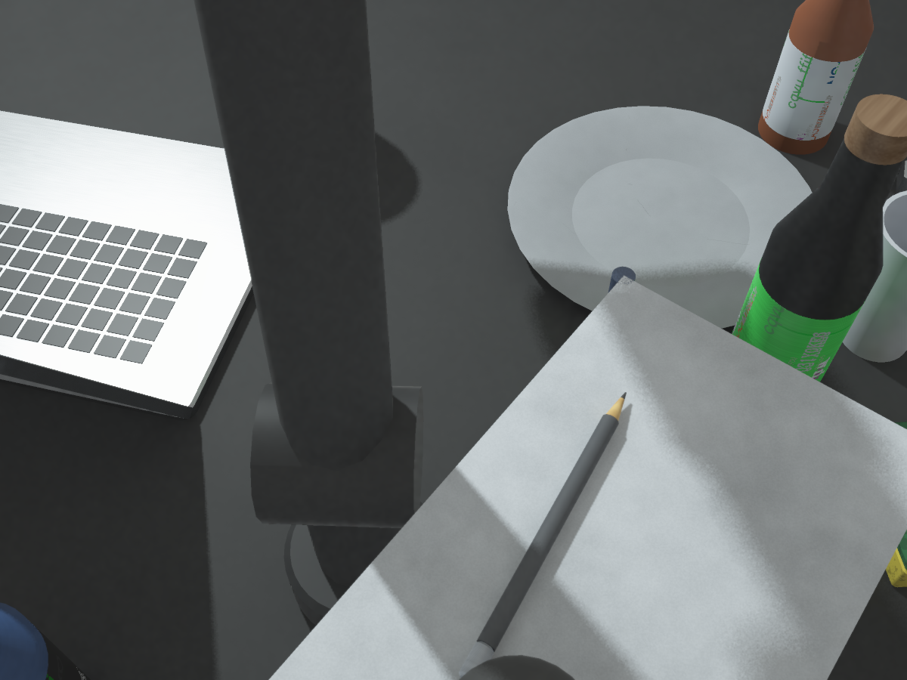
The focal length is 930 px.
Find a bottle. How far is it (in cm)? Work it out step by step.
Pixel: (828, 246)
Edge pixels: (798, 205), (882, 252)
Apparent size = sqrt((882 - 798)**2 + (252 - 205)**2) = 96 px
Physical size ~ 4.9 cm
Depth = focal length * physical size / apparent size = 930 * 4.9 / 96 = 47.5 cm
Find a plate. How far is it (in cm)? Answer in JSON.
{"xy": [652, 206], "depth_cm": 71.3}
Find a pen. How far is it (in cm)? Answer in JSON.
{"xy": [543, 541], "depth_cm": 37.0}
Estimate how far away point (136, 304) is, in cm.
64.6
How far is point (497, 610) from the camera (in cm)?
35.4
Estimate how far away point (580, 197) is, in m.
0.72
